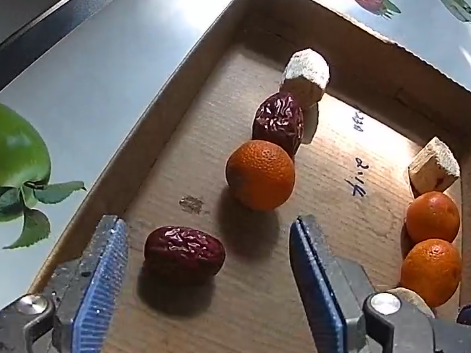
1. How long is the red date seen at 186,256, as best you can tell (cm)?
Approximately 3.2 centimeters.
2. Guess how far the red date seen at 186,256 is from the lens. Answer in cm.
Approximately 15.3 centimeters.
